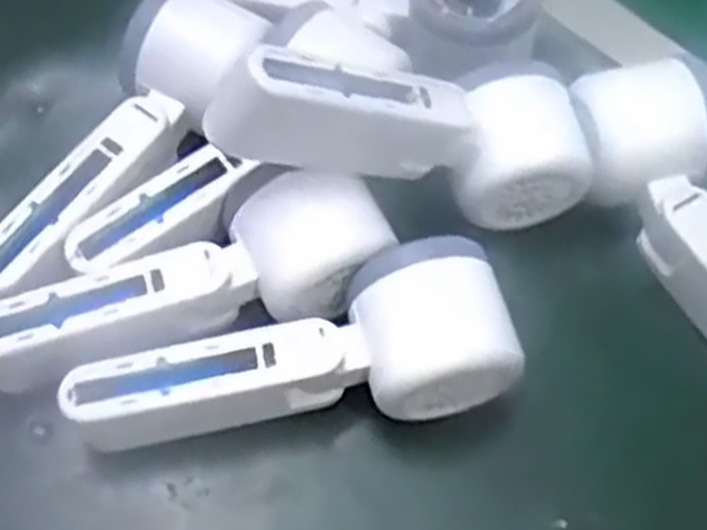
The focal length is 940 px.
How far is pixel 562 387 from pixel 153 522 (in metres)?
0.171

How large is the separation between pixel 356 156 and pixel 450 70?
0.092 metres

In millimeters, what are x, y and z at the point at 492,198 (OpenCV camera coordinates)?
(56, -27, 382)

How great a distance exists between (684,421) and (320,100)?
0.196 metres

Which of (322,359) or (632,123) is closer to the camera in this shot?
(322,359)

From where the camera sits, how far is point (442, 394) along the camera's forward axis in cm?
35.2

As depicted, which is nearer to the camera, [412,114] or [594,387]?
[412,114]

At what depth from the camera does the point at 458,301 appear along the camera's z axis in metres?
0.347

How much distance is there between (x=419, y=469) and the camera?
14.33 inches

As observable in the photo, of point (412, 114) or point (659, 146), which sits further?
point (659, 146)

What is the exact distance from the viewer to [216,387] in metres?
0.337

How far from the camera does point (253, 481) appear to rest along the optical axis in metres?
0.360

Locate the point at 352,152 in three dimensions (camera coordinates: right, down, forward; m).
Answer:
(-0.001, -0.042, 0.351)

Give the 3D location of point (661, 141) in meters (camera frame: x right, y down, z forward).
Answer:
(0.126, -0.051, 0.387)

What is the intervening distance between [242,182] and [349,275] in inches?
2.28

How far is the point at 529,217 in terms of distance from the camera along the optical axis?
0.406m

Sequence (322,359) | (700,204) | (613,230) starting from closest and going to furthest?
(322,359)
(700,204)
(613,230)

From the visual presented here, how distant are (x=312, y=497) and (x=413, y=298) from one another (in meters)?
0.086

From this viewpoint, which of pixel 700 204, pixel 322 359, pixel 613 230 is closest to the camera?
pixel 322 359

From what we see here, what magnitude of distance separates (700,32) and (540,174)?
57.6 cm

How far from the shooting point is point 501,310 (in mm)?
353

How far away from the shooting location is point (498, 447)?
14.65 inches

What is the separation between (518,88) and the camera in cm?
39.6
